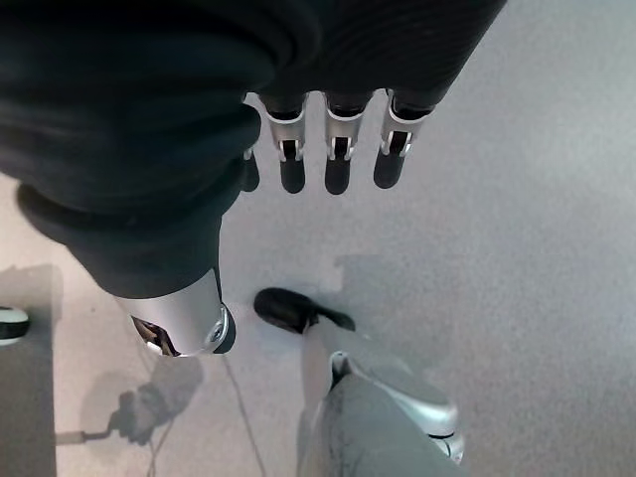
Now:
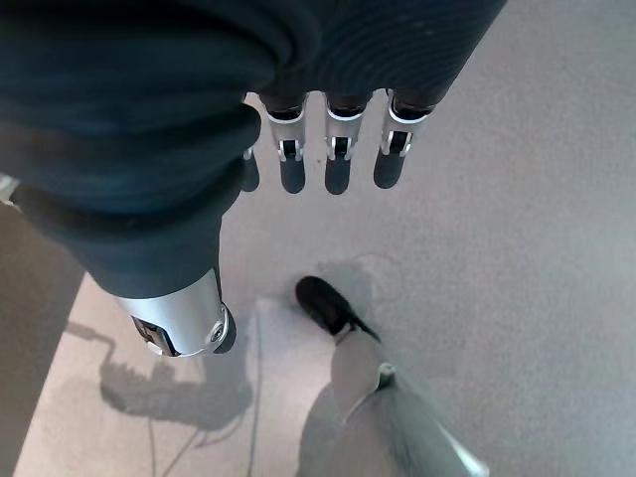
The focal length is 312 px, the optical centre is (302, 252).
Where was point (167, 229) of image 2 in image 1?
on the gripper
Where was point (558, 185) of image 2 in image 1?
[447, 111]
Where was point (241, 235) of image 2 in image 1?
hidden
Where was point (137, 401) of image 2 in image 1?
out of view
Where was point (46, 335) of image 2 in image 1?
[40, 455]
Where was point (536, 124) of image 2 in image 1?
hidden
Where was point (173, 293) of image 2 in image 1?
on the gripper
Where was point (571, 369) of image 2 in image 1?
[530, 269]
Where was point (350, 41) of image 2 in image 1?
on the gripper
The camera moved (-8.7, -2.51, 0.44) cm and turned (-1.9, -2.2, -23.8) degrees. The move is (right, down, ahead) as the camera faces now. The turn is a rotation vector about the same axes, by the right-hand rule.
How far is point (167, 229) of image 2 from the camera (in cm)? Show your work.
In image 1: it moves with the camera, so can't triangulate
Estimated depth ≈ 8.6 cm
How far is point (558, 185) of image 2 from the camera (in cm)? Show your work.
In image 1: (447, 111)
Lens distortion: small
With the camera's turn undone = (447, 111) rotated by (1.9, 2.2, 23.8) degrees = (512, 171)
Shift in x = 512 − 558 = -46 px
Pixels from centre = 512 − 302 = 210 px
Depth = (focal length × move right − pixels from centre × move ahead) ÷ shift = (312 × (-8.7) − 210 × 0.44) ÷ (-46) = (-2714.4 − 92.4) ÷ (-46) = -2806.8 ÷ (-46) = 61.0 cm
